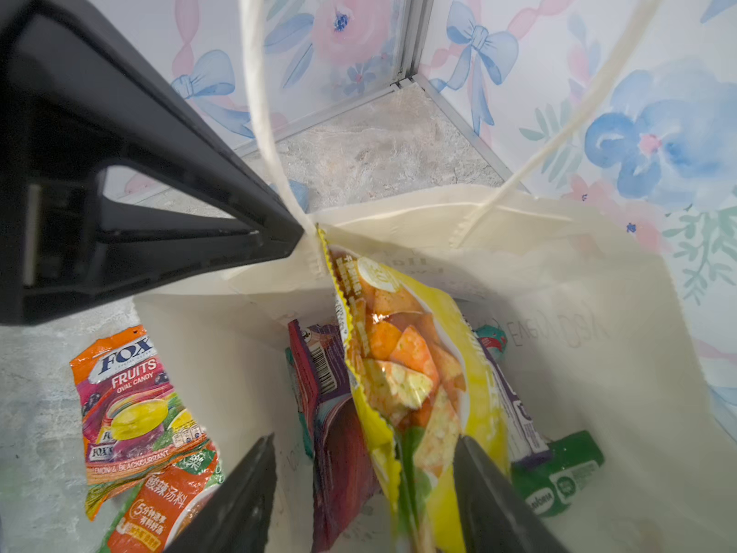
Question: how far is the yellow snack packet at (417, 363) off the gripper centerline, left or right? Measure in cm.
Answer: 1.7cm right

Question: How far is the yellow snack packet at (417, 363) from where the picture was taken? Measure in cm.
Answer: 12.0cm

